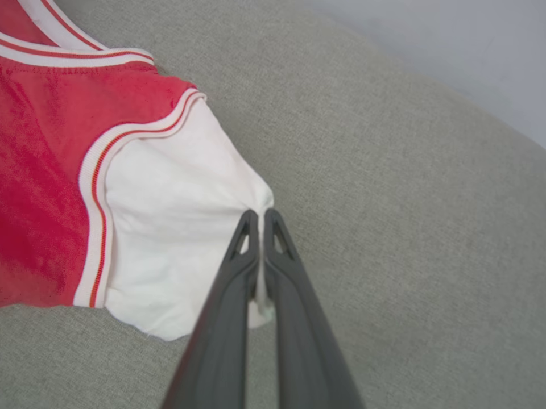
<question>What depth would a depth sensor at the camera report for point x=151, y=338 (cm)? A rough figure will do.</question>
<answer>18 centimetres</answer>
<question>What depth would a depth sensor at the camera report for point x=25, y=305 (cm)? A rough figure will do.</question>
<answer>17 centimetres</answer>
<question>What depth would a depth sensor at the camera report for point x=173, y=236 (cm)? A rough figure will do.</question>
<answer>15 centimetres</answer>
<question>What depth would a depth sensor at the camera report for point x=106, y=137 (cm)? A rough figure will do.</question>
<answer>16 centimetres</answer>
